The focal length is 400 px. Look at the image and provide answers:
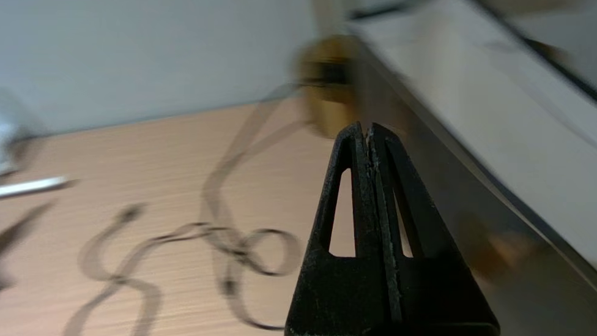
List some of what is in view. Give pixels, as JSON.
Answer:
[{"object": "black box", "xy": [490, 221]}]

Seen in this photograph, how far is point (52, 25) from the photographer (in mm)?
560

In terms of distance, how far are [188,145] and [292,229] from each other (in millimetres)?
241

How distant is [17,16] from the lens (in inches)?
21.61

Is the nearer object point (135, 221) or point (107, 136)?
point (135, 221)

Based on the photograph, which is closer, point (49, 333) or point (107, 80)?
point (49, 333)

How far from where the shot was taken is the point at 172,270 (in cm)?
51.4

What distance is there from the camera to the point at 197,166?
613 millimetres

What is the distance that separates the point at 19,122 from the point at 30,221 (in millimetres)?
191

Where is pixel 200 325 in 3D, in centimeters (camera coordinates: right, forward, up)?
(-10.8, 46.3, -17.5)

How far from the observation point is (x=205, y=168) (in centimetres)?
60.8

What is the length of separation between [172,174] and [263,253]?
20.5 centimetres

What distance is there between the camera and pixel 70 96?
659 millimetres

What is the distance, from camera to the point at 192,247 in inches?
20.78

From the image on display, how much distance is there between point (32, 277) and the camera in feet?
1.811

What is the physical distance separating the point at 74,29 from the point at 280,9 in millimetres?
284

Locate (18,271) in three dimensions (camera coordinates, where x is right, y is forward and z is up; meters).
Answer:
(-0.365, 0.562, -0.135)

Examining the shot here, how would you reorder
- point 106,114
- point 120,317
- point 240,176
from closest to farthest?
point 120,317, point 240,176, point 106,114
